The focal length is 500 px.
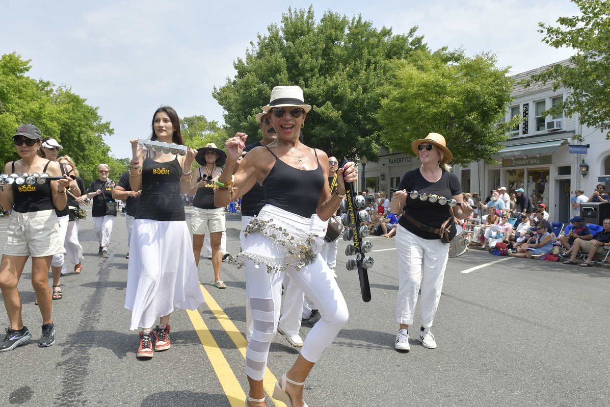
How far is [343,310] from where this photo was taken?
9.70ft

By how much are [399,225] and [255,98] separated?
969 inches

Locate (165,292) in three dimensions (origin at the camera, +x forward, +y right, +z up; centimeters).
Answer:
(439, -125, -80)

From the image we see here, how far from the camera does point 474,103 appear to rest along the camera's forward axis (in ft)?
71.4

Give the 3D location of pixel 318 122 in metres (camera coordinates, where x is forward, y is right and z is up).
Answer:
(29.41, 0.77, 4.80)

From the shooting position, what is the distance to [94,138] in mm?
49194

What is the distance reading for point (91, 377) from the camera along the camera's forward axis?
12.0 feet

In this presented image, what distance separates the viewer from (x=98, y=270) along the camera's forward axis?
8845 millimetres

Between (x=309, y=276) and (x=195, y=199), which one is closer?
(x=309, y=276)

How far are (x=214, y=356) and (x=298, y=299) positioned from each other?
2.88 ft

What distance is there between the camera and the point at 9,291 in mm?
4207

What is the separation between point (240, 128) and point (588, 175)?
18.6 metres

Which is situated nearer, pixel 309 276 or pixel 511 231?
pixel 309 276

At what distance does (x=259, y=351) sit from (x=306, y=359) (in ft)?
0.92

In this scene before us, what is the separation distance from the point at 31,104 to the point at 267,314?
33.1 meters

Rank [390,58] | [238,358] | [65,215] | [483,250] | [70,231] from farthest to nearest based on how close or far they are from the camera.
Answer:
[390,58] → [483,250] → [70,231] → [65,215] → [238,358]

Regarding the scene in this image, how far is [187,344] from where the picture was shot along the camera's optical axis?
179 inches

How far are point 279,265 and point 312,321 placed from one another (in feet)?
9.34

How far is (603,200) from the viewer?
1597 centimetres

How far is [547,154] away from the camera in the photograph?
26.1 metres

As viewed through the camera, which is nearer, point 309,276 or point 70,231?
point 309,276

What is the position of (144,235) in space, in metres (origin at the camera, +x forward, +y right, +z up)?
(4.33, -1.42, -0.28)

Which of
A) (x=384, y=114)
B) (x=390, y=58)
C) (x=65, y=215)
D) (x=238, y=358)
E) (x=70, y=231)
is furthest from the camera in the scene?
(x=390, y=58)
